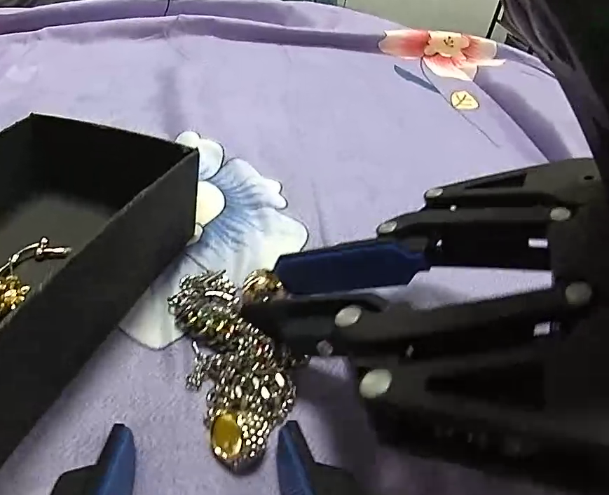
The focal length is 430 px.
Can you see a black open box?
Yep
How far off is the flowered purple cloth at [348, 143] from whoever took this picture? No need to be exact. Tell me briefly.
About 11in.
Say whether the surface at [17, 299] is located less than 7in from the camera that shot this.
Yep
